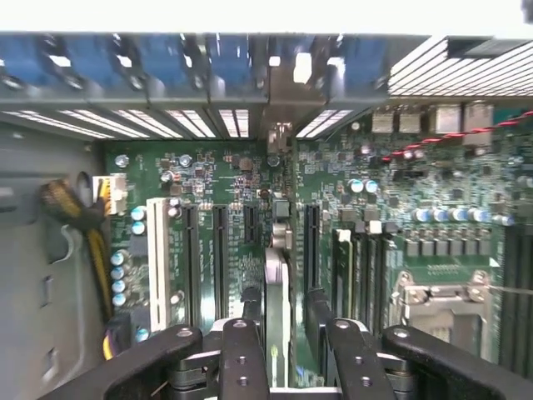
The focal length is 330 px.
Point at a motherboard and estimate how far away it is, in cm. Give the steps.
Location: (387, 212)
Endpoints: (111, 275), (505, 229)
Size in the image = √((505 − 111)² + (275 − 229)²) = 397 px
Real size ≈ 27.3 cm
Depth = focal length × real size / size in the image = 330 × 27.3 / 397 = 22.7 cm
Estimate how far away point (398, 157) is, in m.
0.219
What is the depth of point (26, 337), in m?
0.148
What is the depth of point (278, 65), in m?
0.110
